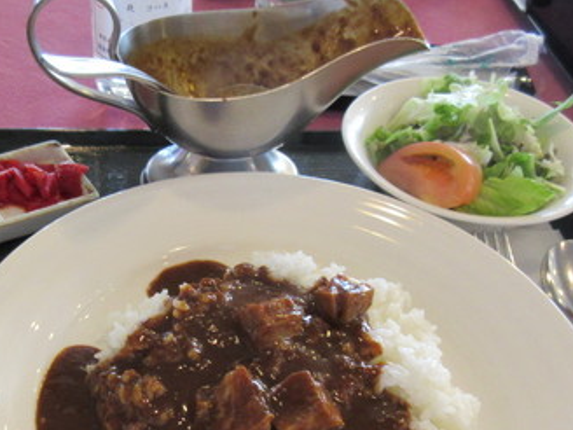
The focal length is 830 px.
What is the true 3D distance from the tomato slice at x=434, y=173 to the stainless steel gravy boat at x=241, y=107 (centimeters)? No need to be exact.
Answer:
11 cm
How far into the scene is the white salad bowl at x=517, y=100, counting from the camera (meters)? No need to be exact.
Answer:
0.45 m
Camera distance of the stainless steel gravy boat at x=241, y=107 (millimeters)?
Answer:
370 mm
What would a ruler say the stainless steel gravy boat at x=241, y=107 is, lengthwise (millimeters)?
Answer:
172 mm
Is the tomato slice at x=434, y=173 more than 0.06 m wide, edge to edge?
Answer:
no
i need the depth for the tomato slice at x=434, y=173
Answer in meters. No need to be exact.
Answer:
0.41 m
